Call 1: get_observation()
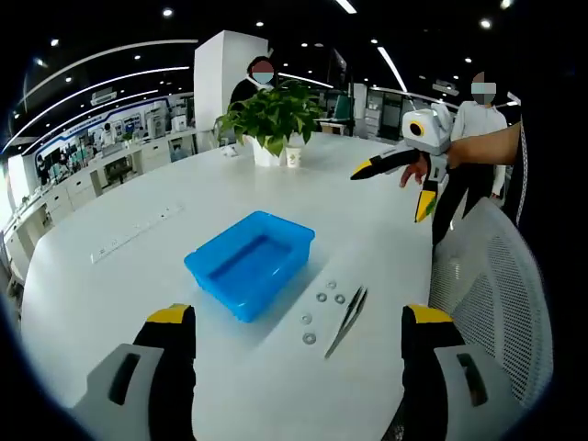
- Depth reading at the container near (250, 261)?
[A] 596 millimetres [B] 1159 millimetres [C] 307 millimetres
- [C]
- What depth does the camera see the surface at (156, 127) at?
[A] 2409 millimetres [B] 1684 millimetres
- [A]
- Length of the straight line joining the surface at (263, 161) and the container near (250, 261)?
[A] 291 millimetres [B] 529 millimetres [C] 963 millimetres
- [B]
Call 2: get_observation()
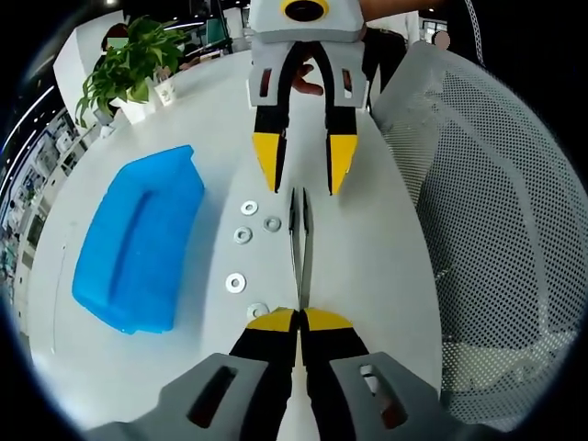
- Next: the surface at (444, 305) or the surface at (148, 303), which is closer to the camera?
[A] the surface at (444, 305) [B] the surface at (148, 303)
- [B]
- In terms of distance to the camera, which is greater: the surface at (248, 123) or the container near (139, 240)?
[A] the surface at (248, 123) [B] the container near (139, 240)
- [A]
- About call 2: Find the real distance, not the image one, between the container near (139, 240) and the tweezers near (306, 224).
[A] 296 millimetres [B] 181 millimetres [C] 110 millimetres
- [B]
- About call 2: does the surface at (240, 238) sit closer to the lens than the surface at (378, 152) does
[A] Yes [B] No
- [A]
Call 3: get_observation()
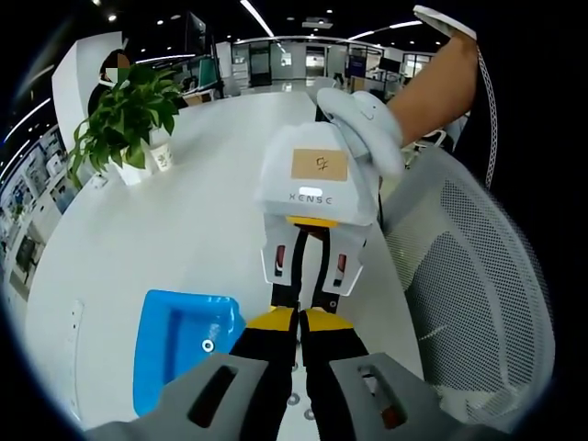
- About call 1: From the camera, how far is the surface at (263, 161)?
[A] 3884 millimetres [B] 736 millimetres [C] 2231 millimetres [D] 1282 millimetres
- [B]
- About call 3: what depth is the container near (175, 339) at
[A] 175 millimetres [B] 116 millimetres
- [A]
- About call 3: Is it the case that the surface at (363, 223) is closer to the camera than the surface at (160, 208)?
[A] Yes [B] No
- [A]
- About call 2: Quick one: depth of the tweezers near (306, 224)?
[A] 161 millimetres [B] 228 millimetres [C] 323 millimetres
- [A]
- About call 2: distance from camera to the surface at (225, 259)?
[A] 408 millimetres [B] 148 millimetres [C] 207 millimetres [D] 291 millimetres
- [B]
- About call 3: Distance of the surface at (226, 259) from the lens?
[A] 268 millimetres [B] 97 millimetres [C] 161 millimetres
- [A]
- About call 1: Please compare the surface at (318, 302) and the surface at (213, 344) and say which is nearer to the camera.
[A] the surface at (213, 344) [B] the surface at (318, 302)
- [A]
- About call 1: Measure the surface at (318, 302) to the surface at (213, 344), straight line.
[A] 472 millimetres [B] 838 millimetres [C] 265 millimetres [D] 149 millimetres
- [D]
